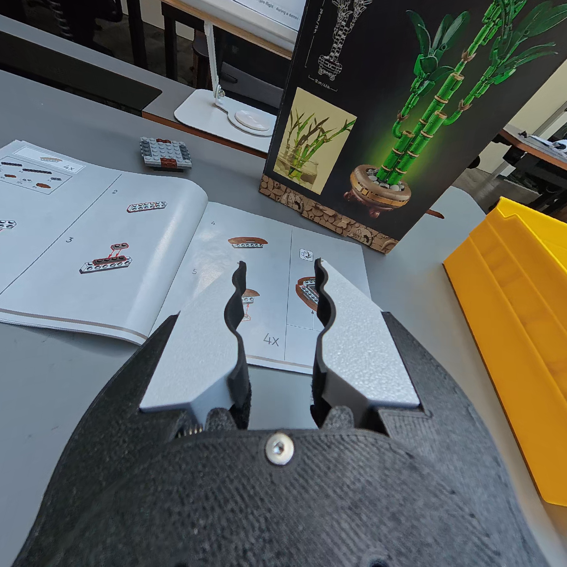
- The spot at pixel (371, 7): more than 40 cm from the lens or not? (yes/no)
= no
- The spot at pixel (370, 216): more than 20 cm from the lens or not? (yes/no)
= yes
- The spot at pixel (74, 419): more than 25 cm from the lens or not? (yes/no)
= no
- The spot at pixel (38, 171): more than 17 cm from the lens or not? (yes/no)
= yes
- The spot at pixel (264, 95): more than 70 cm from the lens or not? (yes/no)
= yes
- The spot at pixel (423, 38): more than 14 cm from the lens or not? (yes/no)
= yes
